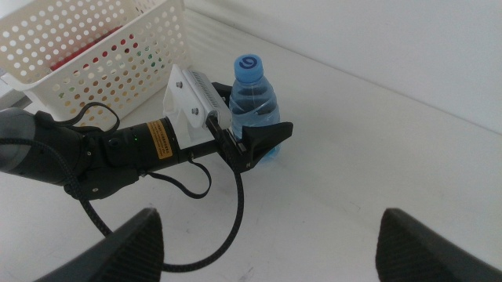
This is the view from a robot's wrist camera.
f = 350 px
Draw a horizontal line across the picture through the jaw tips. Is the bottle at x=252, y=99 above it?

yes

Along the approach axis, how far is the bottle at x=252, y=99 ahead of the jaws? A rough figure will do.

12 in

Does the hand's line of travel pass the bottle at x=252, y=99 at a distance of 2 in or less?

yes

